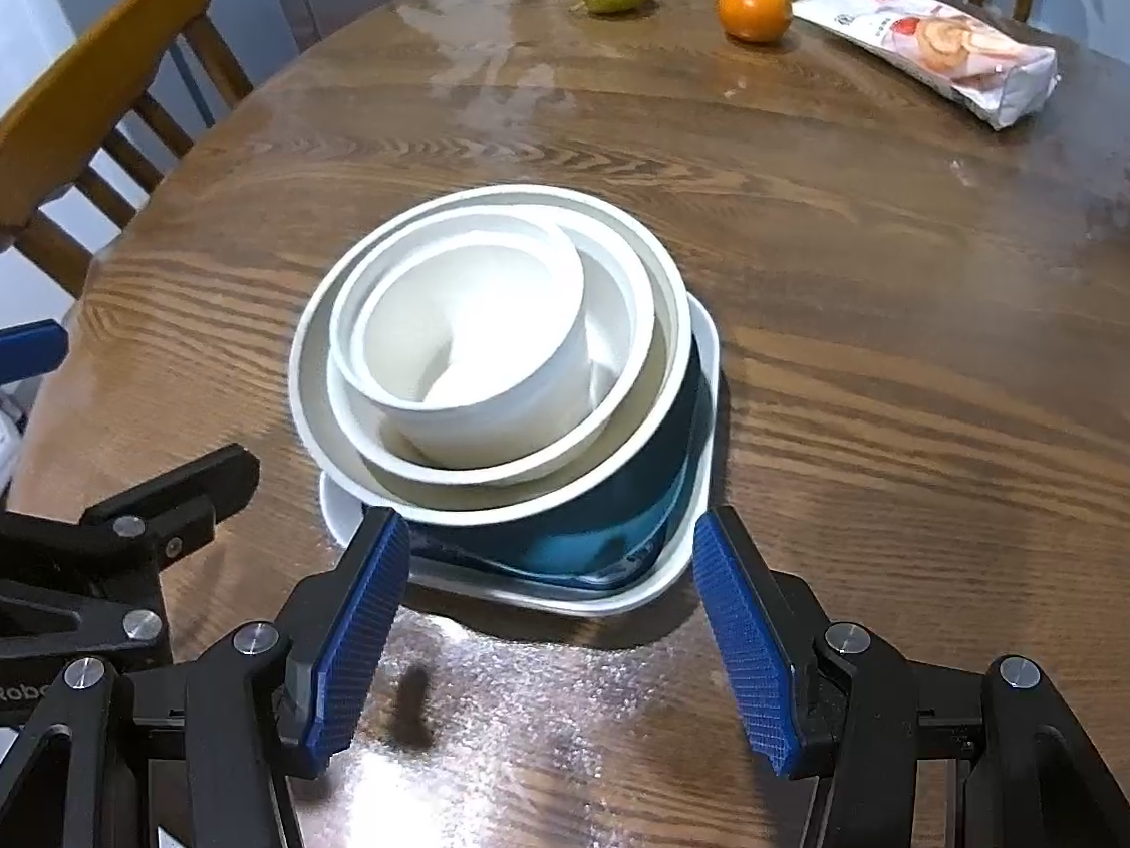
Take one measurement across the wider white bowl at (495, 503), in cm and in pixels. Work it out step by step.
True size ≈ 13.8 cm
Edges: (289, 391), (690, 318)
Size in pixels = √((690 - 289)² + (391 - 318)²) = 408 px
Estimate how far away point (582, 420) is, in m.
0.19
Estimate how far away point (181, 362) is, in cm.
31.2
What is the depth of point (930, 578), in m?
0.20
